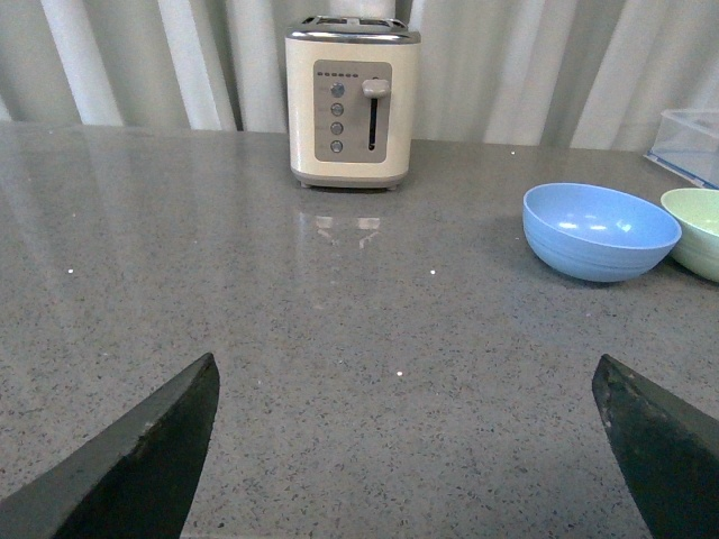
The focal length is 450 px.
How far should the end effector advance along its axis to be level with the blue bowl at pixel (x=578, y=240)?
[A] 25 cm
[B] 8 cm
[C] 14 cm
[A]
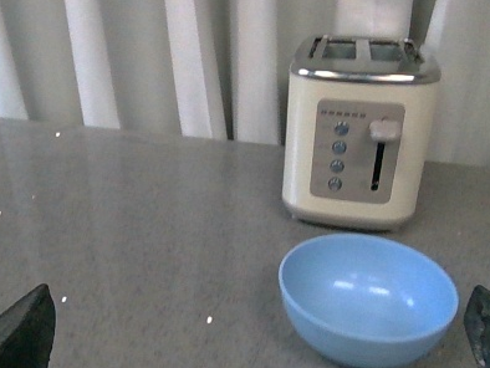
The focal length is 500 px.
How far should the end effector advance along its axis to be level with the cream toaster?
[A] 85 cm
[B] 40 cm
[B]
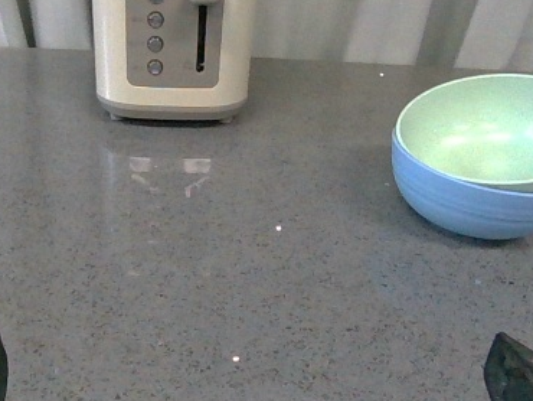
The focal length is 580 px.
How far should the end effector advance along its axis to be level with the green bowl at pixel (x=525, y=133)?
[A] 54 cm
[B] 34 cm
[B]
